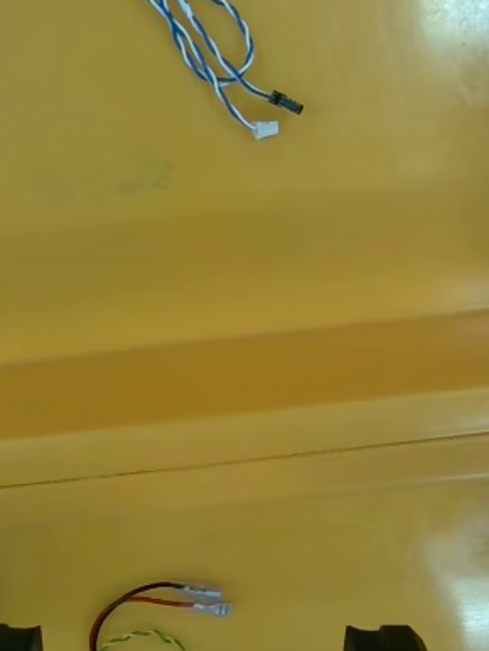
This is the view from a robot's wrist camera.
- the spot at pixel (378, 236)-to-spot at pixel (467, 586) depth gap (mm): 43
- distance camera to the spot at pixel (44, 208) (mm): 239
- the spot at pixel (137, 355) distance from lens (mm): 253
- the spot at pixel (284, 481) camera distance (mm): 203
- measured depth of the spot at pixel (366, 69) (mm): 237
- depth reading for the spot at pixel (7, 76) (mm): 227
